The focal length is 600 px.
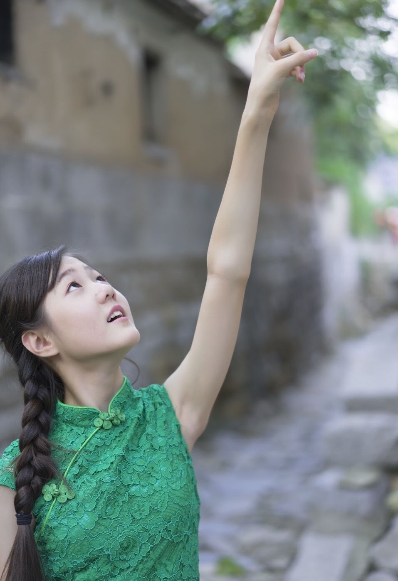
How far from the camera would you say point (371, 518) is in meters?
3.24

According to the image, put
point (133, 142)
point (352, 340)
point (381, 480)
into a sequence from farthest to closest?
point (352, 340) > point (133, 142) > point (381, 480)

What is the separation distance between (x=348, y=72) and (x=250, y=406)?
151 inches

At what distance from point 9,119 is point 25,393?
8.90 ft

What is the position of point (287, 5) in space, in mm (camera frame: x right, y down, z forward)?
(420, -1346, 2812)

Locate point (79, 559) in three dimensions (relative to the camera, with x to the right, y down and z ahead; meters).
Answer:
(-0.23, 0.51, 1.14)

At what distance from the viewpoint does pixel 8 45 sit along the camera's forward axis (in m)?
3.63

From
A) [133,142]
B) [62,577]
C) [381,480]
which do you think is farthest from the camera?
[133,142]

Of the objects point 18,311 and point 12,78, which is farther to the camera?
point 12,78

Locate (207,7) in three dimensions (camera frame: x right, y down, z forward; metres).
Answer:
(0.09, -2.98, 6.28)

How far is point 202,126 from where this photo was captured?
20.0 ft

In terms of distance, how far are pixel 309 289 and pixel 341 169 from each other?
234 inches

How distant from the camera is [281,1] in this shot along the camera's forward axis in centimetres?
124

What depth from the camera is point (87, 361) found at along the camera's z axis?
1287 millimetres

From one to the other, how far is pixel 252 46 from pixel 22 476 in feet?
39.6

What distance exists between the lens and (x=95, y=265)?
435 centimetres

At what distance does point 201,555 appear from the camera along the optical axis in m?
3.40

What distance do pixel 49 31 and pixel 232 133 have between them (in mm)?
3168

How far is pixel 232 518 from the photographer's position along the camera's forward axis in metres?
3.96

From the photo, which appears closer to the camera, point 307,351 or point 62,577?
point 62,577

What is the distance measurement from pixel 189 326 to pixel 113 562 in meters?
4.54

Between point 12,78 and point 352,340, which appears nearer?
point 12,78

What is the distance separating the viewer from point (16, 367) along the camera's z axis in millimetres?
1445
